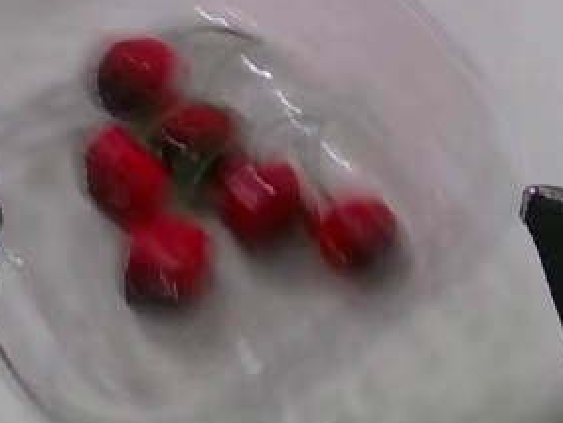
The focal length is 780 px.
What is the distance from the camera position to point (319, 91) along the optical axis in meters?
0.290

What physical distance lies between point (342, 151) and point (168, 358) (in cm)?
9.7

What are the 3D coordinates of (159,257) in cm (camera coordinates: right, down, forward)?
(-3.8, 1.4, 24.0)

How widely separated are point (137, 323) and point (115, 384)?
2.0 centimetres

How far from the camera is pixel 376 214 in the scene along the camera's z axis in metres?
0.261

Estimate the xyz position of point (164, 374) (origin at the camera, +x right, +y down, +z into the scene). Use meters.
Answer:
(-0.036, 0.050, 0.242)

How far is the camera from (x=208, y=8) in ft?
0.983

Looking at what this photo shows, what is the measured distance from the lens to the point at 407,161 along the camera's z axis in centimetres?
28.3

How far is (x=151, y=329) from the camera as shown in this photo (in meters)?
0.247

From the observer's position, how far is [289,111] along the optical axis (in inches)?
11.25

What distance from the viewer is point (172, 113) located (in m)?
0.255

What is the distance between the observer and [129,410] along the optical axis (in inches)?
9.31

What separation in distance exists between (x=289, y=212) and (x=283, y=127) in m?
0.039

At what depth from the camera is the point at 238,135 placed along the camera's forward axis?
0.275 meters

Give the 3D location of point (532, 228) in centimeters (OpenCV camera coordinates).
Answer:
(3.2, 0.2, 10.5)

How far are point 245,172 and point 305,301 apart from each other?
0.046m

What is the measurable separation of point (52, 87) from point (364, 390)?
15.0 centimetres
